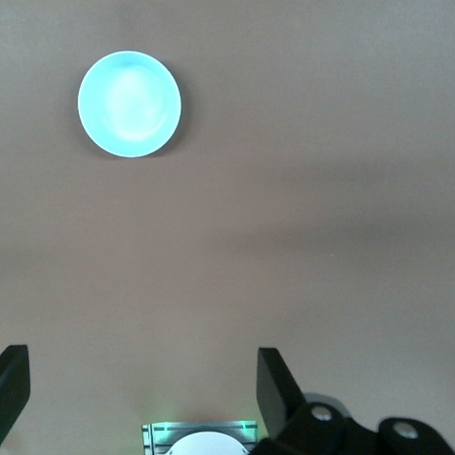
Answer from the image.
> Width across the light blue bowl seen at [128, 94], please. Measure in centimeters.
12.2 centimeters
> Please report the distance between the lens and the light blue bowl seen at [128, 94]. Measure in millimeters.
493 millimeters
